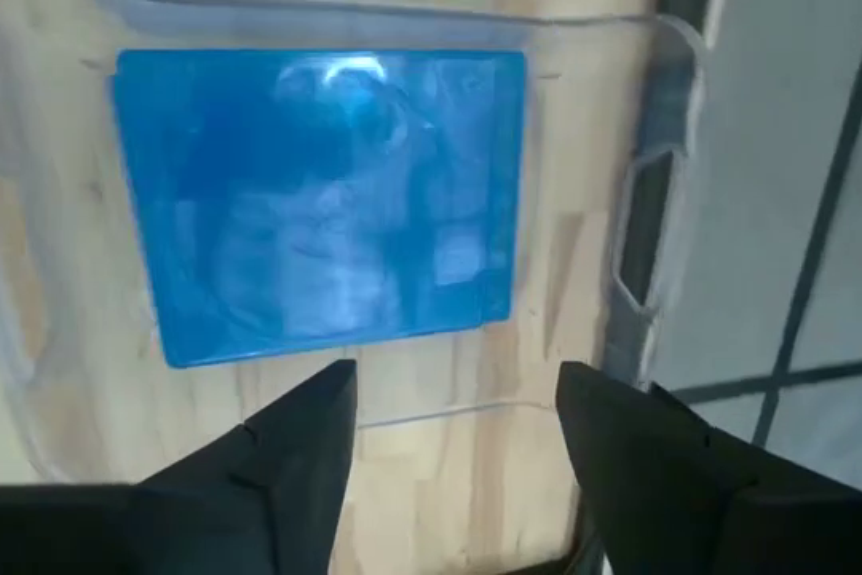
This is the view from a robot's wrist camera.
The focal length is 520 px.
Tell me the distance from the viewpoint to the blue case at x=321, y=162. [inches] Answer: 9.2 inches.
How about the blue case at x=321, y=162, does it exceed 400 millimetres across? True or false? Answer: False.
